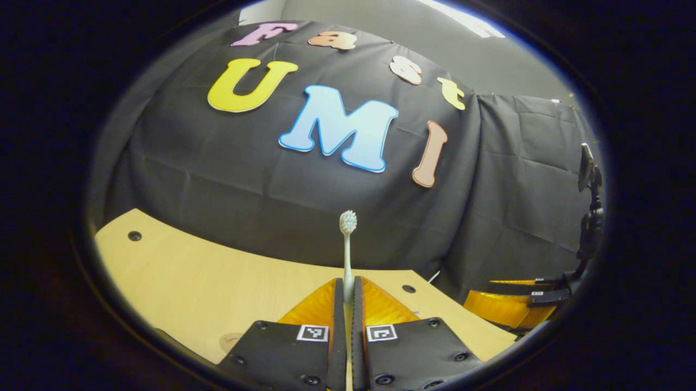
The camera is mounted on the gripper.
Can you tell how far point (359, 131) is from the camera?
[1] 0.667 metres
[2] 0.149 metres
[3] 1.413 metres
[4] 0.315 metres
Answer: [1] 0.667 metres
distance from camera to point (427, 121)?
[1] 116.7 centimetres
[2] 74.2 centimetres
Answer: [2] 74.2 centimetres
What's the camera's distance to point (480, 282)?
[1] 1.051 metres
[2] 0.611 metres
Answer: [2] 0.611 metres
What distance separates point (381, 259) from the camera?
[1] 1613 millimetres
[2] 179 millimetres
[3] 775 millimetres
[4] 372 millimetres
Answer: [3] 775 millimetres
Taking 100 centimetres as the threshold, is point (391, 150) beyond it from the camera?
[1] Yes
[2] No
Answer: [2] No
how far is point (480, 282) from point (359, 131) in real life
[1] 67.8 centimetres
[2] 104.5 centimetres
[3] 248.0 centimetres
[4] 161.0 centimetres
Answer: [2] 104.5 centimetres
